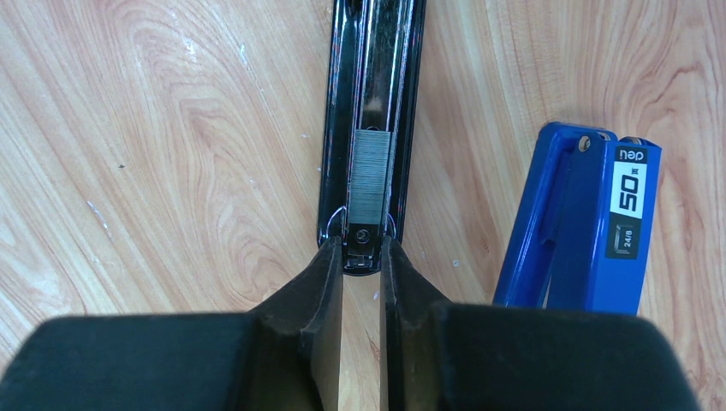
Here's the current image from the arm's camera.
From where this photo was taken, how far away is the spot at pixel (705, 199) (cm)? 17.5
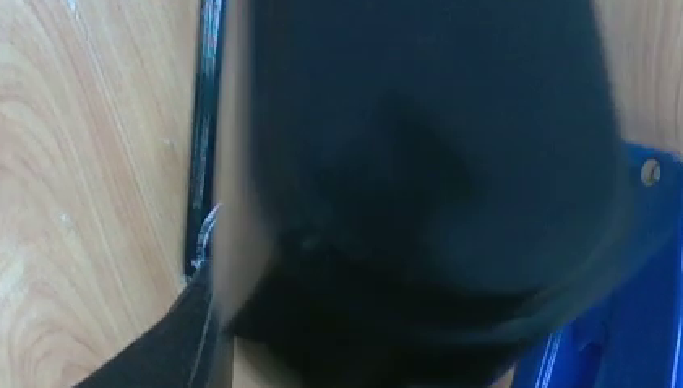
From where this photo was taken, how far away is the spot at pixel (589, 372) (cm)? 17.4
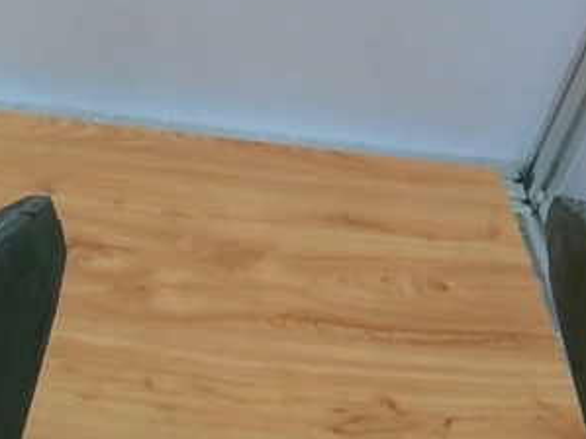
From where this photo was taken, how far away is the spot at pixel (410, 212) (cm)? 72.6
